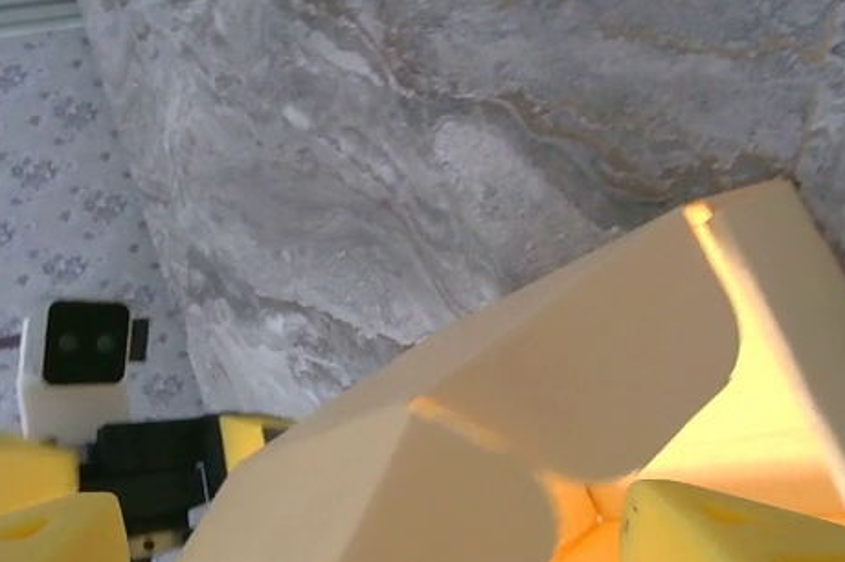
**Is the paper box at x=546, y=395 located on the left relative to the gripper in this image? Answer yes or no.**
no

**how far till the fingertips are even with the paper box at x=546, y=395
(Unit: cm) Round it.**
5 cm

